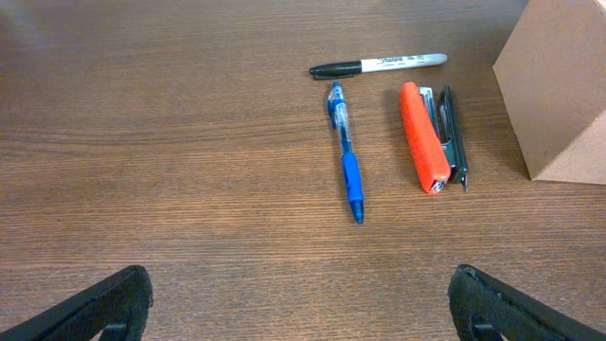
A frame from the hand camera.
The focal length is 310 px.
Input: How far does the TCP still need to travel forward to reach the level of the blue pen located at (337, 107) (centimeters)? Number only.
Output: 19.8
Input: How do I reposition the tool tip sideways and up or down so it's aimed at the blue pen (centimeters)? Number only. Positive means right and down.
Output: [3.0, -0.3]
